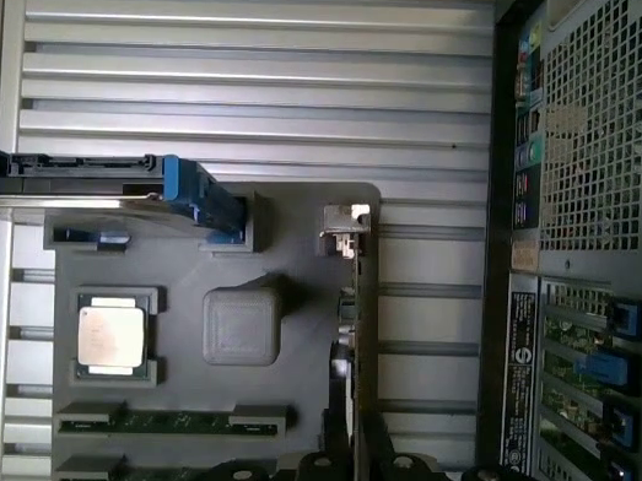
**For the log: distance between pixel (532, 250) and pixel (480, 349) (cm)? A rough figure will do. Don't use digits.**
Eight centimetres

**What's the distance to pixel (296, 179) from the camera position (cm)? A rough figure will do. Don't use digits.**
Thirty-three centimetres

**How far does the camera sit from pixel (379, 406) (cm)? A rough figure will do. Don't use digits.**
Thirty-three centimetres

**Roughly how far is pixel (140, 131) from pixel (93, 247) in the actual scene (cm)? A rough figure will do. Don't use digits.**
Nine centimetres

**Compute the norm of the vector from pixel (296, 179) to pixel (379, 406). Answer in cm. A rough figure will do. Don't use digits.**
Seventeen centimetres

**Let me know the depth of pixel (93, 247). Answer in cm. A rough figure will do. Don't use digits.**
Twenty-nine centimetres

**Which one is less deep in the scene, pixel (532, 250) or pixel (284, 271)?**
Pixel (532, 250)

